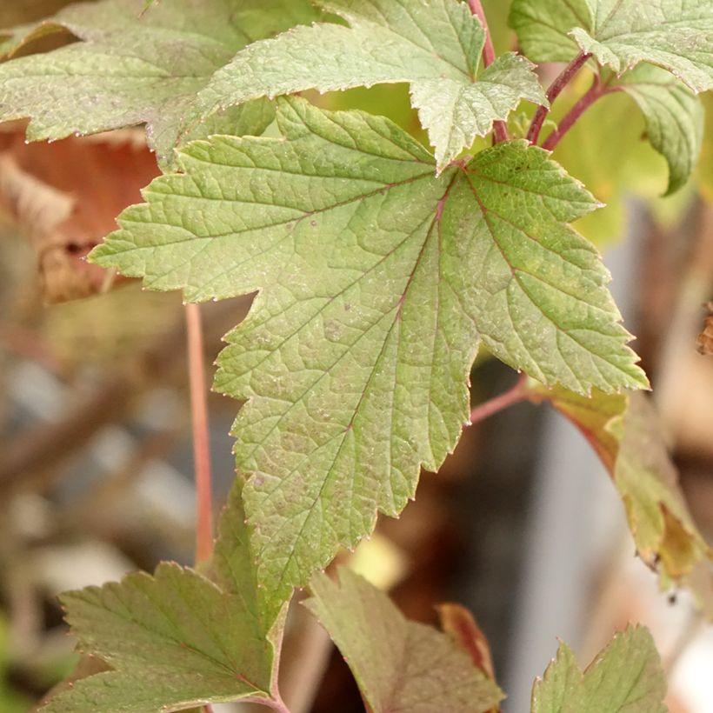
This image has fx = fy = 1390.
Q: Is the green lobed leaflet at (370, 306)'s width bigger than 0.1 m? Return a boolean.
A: False
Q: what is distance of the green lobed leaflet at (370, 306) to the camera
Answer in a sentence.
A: From where the picture was taken, the green lobed leaflet at (370, 306) is about 0.169 m away.
